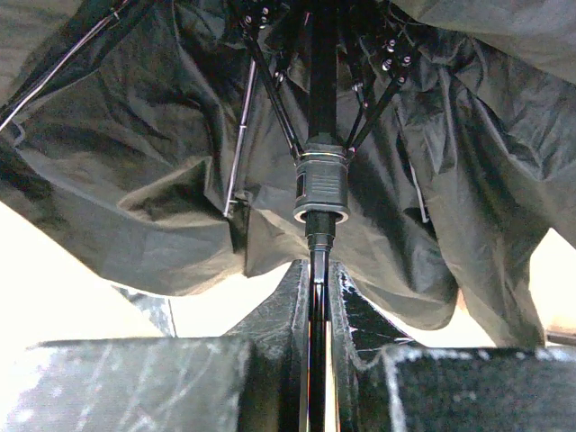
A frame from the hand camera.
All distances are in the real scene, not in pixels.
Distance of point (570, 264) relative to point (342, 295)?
46.5 centimeters

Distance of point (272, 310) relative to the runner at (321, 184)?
5.1 centimeters

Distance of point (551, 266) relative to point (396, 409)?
51.9 centimeters

